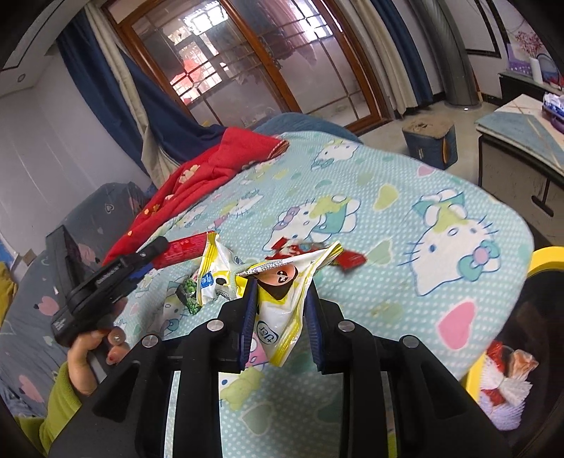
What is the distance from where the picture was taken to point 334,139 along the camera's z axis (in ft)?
1.404

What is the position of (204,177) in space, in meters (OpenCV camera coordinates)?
(-0.210, -0.148, 0.559)

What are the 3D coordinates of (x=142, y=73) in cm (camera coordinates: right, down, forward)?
(-101.1, -115.7, 101.4)

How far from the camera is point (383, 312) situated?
0.141 meters

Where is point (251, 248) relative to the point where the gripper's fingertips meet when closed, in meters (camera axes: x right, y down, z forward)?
(-0.040, -0.014, 0.164)

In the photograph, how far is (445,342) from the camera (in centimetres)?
9.9

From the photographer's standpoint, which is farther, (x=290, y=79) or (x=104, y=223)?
(x=290, y=79)

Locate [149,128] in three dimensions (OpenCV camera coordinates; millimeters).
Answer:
(-804, -638, 1047)

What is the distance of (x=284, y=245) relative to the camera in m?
0.246

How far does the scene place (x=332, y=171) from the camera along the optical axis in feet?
1.097

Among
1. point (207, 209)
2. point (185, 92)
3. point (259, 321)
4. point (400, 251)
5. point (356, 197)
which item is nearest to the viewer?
point (259, 321)

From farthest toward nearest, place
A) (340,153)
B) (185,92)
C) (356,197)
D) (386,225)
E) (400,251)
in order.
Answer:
1. (185,92)
2. (340,153)
3. (356,197)
4. (386,225)
5. (400,251)

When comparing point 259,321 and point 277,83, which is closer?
point 259,321

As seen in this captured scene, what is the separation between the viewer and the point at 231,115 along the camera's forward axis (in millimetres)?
1589

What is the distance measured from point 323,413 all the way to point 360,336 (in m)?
0.091

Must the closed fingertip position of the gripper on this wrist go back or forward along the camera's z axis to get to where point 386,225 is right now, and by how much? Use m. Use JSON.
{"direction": "forward", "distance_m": 0.075}

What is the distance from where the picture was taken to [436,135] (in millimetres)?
805

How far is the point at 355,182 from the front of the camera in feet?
0.914

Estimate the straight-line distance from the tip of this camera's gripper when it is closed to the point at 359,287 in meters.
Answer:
0.080

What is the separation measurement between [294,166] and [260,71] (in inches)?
61.18

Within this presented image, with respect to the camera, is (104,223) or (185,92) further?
(185,92)

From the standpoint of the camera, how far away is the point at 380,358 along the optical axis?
6.3cm

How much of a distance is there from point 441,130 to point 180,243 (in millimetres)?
1243

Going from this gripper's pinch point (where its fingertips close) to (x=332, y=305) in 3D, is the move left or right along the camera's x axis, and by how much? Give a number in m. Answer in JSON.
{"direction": "right", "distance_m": 0.023}

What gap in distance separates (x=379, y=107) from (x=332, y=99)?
49.3cm

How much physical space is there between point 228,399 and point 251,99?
188.5 centimetres

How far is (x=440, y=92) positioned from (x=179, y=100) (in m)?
2.482
